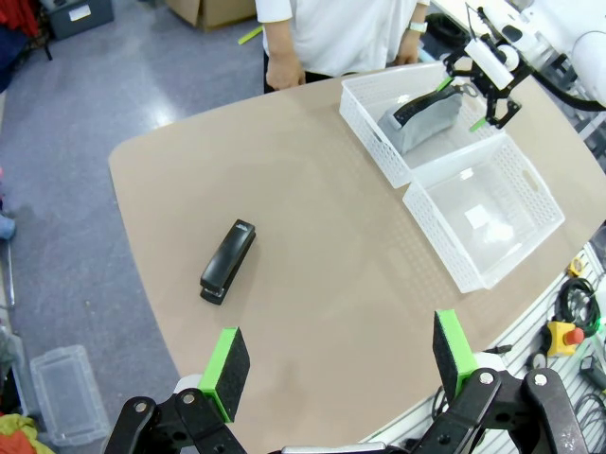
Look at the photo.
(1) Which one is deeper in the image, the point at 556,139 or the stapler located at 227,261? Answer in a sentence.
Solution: Of the two, the stapler located at 227,261 and the point at 556,139, the farther is the point at 556,139.
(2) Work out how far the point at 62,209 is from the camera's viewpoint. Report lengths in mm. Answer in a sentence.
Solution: Measured from the camera, the point at 62,209 is 1396 mm away.
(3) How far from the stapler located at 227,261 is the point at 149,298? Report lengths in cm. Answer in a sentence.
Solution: distance from the point at 149,298 to the stapler located at 227,261 is roughly 13.5 cm
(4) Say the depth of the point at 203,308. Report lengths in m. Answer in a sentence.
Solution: The range from the camera to the point at 203,308 is 0.456 m.
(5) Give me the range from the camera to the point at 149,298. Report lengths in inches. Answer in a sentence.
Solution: The z-distance from the camera to the point at 149,298 is 17.6 in.
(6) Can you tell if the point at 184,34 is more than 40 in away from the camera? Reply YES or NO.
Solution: YES.
